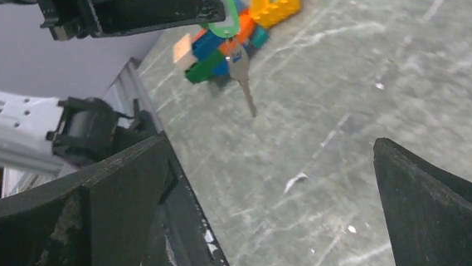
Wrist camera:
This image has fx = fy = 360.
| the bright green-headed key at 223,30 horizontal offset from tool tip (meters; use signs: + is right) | -0.03 |
